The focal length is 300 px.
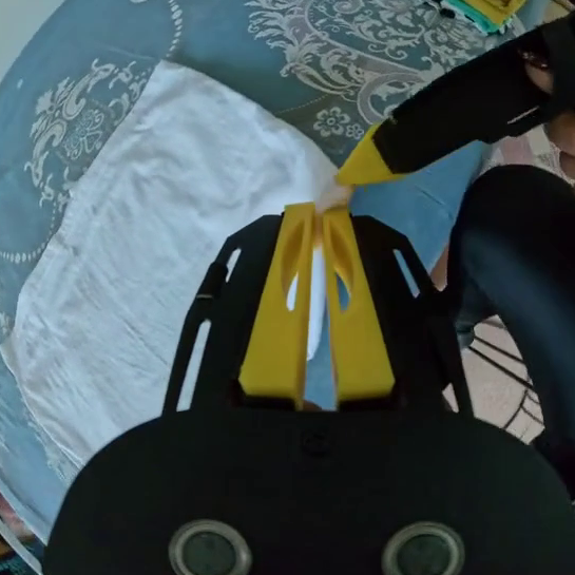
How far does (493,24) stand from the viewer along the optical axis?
0.313 metres

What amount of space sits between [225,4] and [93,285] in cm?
71.6

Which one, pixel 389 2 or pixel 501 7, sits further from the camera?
pixel 389 2

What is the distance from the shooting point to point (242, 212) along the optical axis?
46.7cm

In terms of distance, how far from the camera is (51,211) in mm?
597

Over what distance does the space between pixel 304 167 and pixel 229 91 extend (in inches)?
8.52

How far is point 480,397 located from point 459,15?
5.074ft

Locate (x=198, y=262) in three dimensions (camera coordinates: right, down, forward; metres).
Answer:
(-0.151, -0.039, 0.493)

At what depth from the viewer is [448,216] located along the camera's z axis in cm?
41.3

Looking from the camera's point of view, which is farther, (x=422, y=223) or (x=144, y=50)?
(x=144, y=50)

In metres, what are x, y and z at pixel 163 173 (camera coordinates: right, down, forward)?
(-0.239, -0.202, 0.502)

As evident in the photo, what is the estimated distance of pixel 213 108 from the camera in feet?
1.539

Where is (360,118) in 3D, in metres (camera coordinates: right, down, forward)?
(0.121, -0.281, 0.430)

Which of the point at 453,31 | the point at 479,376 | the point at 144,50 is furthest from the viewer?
the point at 479,376

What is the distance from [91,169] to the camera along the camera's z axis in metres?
0.550

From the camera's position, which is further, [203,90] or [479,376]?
[479,376]

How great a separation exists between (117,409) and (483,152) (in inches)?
33.51

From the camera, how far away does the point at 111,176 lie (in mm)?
535

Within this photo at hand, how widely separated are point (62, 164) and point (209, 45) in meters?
0.474

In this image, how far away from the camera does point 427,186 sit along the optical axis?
409 millimetres

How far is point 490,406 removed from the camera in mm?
1241

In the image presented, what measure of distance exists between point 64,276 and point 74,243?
0.081m

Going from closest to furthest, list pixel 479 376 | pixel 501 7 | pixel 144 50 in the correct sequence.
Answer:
pixel 501 7 → pixel 144 50 → pixel 479 376
